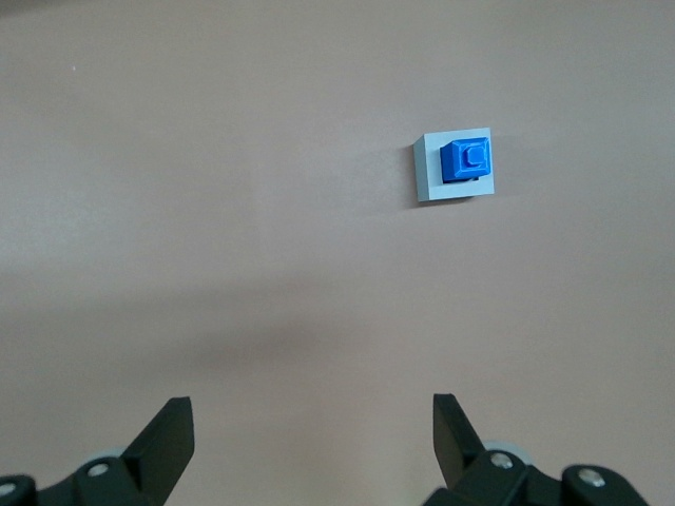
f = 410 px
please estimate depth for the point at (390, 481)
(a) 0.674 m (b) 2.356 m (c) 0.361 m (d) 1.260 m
(a) 0.674 m
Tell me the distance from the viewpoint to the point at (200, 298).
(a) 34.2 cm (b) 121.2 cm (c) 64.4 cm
(c) 64.4 cm
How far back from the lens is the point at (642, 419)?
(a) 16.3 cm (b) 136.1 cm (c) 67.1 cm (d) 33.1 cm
(c) 67.1 cm
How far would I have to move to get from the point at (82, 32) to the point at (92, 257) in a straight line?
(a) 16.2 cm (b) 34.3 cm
(b) 34.3 cm
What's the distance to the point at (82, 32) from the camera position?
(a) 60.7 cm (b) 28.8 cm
(a) 60.7 cm
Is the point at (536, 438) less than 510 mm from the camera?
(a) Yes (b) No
(b) No
